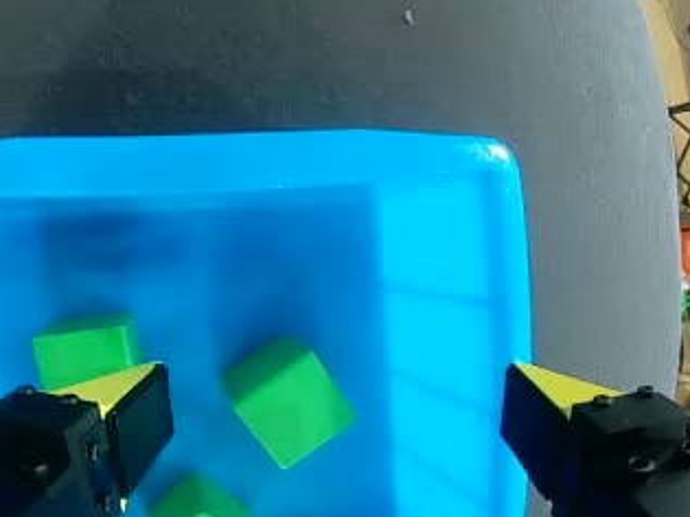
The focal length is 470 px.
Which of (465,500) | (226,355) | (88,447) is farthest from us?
(226,355)

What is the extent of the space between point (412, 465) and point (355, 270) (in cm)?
8.0

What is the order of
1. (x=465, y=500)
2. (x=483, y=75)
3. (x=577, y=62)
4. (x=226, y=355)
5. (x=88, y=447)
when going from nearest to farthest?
(x=88, y=447) → (x=465, y=500) → (x=226, y=355) → (x=483, y=75) → (x=577, y=62)

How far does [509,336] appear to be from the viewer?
0.117 m

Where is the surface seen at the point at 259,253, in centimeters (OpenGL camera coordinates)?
(-3.0, 0.2, -16.0)

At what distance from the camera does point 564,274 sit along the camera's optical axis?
0.221m

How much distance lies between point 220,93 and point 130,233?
0.198 ft

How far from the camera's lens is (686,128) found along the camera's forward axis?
4.558ft

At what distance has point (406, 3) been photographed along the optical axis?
18.5 cm

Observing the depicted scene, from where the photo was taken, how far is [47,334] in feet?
0.362

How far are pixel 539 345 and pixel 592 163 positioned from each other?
0.105m

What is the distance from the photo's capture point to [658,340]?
0.259 m

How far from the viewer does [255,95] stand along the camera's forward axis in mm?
163

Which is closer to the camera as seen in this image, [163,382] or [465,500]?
[163,382]

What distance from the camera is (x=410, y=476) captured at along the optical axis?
16.9cm

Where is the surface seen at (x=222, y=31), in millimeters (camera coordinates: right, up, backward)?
(-47, 85, -157)

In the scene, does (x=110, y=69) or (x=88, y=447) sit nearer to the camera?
(x=88, y=447)

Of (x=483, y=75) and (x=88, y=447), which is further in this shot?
(x=483, y=75)

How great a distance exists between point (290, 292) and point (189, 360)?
43 millimetres

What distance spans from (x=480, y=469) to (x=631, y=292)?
0.181m

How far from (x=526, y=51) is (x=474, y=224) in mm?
145

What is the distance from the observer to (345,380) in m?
0.173

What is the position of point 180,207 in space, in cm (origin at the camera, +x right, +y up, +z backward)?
(-5.5, 1.6, -14.8)
